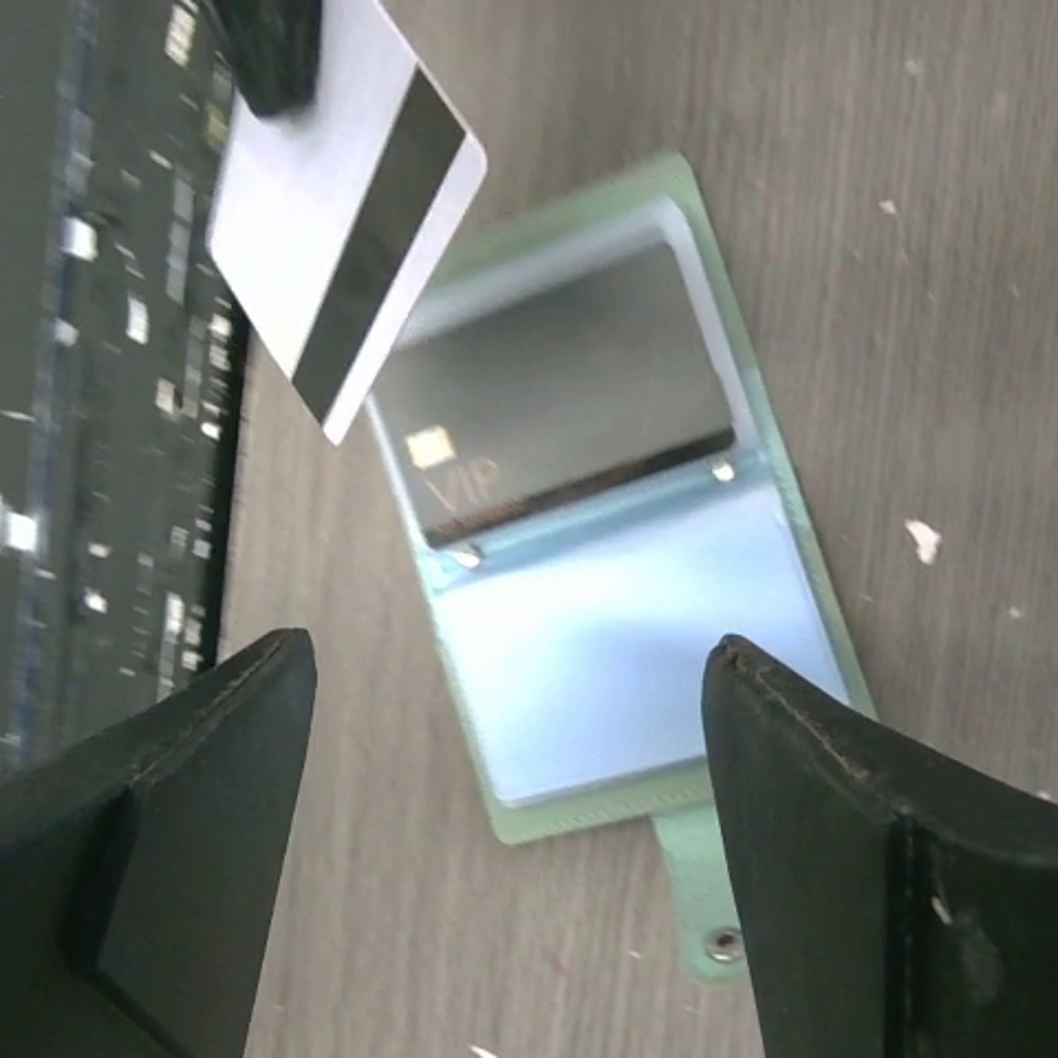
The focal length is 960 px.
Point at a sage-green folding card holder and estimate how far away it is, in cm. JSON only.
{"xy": [598, 497], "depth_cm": 24.1}
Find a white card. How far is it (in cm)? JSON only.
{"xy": [353, 175], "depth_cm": 15.4}
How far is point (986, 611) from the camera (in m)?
0.231
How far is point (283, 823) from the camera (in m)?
0.133
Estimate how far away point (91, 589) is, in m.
0.299
